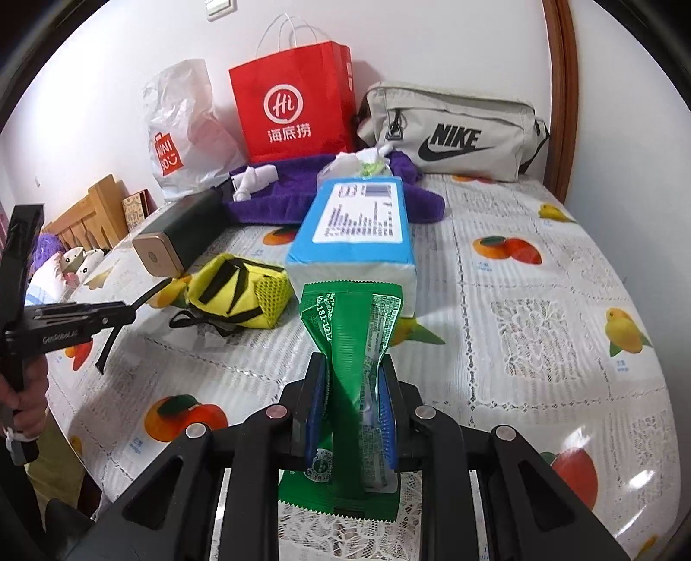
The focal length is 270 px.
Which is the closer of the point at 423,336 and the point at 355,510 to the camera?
the point at 355,510

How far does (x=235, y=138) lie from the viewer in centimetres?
52.4

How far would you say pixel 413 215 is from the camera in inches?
12.09

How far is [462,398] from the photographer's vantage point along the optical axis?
147mm

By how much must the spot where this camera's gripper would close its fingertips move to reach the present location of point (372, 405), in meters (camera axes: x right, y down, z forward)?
(0.007, 0.008, -0.030)

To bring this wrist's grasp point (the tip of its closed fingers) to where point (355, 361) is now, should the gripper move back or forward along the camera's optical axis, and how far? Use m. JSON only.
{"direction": "back", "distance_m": 0.018}

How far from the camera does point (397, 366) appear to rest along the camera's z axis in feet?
0.56

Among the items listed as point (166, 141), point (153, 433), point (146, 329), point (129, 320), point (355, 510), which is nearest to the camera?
point (355, 510)

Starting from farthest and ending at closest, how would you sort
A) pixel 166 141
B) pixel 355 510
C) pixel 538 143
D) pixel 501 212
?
pixel 538 143, pixel 166 141, pixel 501 212, pixel 355 510

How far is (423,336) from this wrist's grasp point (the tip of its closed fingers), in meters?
0.08

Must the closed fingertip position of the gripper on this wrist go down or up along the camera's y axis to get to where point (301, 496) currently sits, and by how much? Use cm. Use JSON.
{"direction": "down", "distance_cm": 4.2}

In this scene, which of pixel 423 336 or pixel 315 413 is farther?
pixel 423 336

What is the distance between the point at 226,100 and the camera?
1.653ft

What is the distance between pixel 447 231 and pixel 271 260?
203 mm

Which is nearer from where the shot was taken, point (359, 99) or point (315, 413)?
point (315, 413)

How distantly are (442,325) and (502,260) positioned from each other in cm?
11.6

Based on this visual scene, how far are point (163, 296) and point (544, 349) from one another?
38.4 cm

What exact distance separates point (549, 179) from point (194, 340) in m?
0.78

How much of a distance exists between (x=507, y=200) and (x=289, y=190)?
0.36m

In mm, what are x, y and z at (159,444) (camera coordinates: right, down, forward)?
(-139, 110, 132)

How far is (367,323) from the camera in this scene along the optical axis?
12.1cm

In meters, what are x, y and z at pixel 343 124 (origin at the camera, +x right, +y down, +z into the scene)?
(-0.014, -0.323, 0.433)

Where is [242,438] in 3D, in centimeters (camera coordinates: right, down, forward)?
(-2.9, 3.9, 6.0)

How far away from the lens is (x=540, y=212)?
321 millimetres

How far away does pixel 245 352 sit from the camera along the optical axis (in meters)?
0.19

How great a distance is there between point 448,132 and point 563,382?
426 mm

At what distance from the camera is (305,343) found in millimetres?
193
